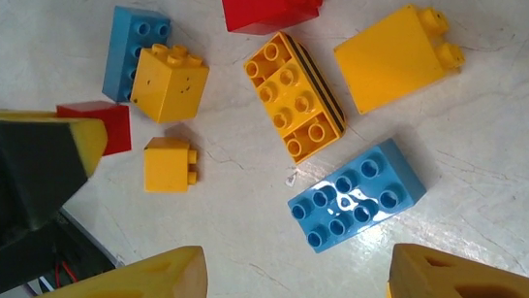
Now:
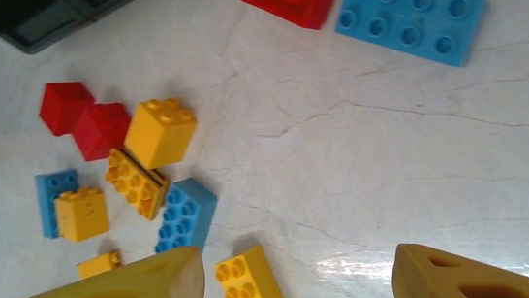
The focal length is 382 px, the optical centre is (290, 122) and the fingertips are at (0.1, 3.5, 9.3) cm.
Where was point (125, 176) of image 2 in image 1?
[285, 84]
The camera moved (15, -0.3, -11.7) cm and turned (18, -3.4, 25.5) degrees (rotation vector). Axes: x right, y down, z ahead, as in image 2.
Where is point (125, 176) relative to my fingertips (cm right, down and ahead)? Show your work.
In image 1: (285, 84)
Lens distortion: small
Without the rotation = (285, 84) rotated by (-18, 3.4, -25.5) degrees = (318, 202)
Parallax in x = 318 - 125 = 193 px
Pixels from centre = 318 - 290 = 28 px
Depth = (focal length × move right - pixels from centre × move ahead) / parallax = (382 × 15 - 28 × (-11.7)) / 193 = (5730 - (-327.6)) / 193 = 6057.6 / 193 = 31.4 cm
Right of the camera = (x - centre x) × depth / focal length = (125 - 290) × 31.4 / 382 = -13.6 cm
Down from the camera = (y - centre y) × depth / focal length = (176 - 122) × 31.4 / 382 = 4.4 cm
Offset = (right, down, depth) - fingertips = (-13.6, 4.4, 31.4) - (0.1, 3.5, 9.3) = (-13.7, 0.9, 22.1) cm
Between the fingers? no
